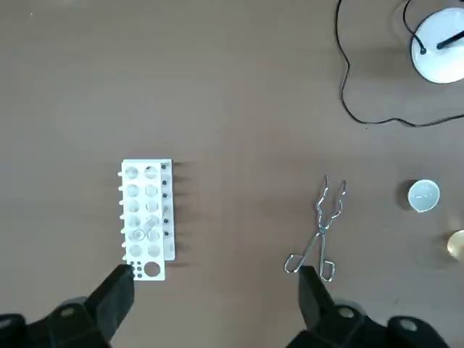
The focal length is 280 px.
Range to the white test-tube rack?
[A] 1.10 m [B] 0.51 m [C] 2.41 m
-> B
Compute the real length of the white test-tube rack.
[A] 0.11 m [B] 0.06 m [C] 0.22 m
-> C
